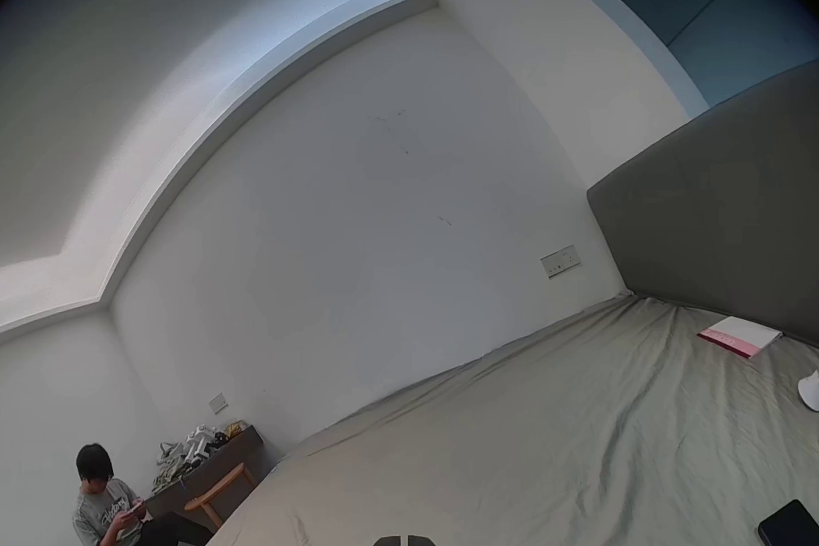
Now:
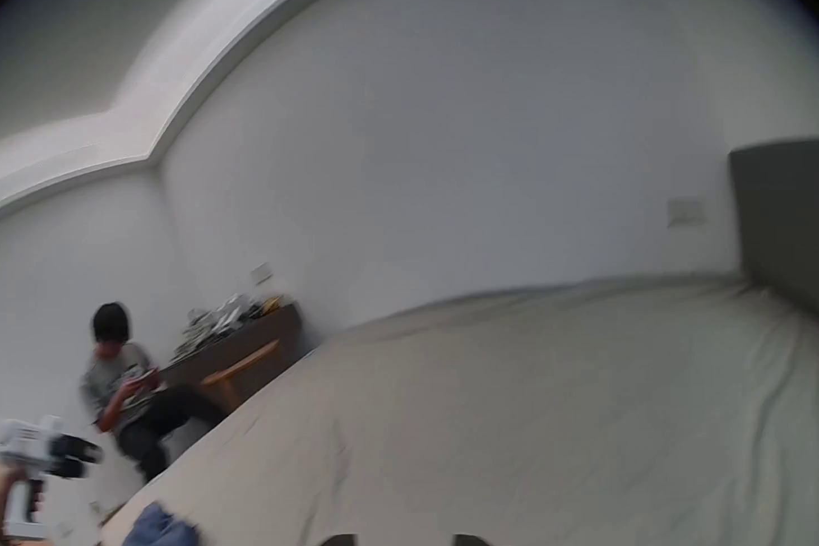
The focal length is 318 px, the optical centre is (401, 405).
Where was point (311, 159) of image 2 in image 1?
[243, 296]
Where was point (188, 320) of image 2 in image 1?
[160, 452]
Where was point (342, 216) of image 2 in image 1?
[277, 343]
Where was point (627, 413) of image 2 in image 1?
[502, 463]
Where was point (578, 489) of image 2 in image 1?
[462, 529]
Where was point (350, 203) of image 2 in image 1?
[282, 331]
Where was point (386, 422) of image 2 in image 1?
[336, 515]
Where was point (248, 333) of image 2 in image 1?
[216, 460]
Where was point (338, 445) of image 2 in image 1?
[303, 540]
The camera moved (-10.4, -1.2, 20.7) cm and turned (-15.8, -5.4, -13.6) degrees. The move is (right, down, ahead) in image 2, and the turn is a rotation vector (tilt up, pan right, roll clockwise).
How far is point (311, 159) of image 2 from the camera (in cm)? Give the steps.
Same point in image 1: (243, 296)
Lens distortion: too large to triangulate
Estimated depth ≈ 123.1 cm
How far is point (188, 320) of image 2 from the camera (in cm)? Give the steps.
Same point in image 1: (160, 452)
Lens distortion: too large to triangulate
Estimated depth ≈ 197.1 cm
